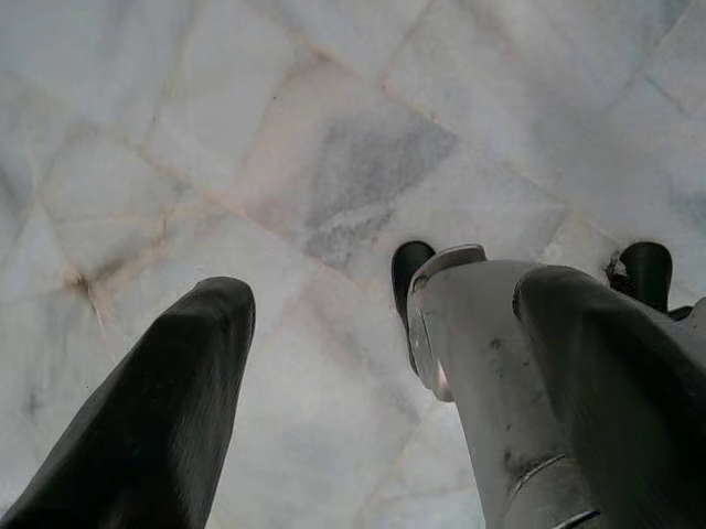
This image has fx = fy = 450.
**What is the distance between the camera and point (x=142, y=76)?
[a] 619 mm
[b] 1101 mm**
a

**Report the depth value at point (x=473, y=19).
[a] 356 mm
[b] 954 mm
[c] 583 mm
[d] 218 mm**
c

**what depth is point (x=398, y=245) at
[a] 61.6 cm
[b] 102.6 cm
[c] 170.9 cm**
a

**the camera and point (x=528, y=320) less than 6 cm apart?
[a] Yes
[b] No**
b

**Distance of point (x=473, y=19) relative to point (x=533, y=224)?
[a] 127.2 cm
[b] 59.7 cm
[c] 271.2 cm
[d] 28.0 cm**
d

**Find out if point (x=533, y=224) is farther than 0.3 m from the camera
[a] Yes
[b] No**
a

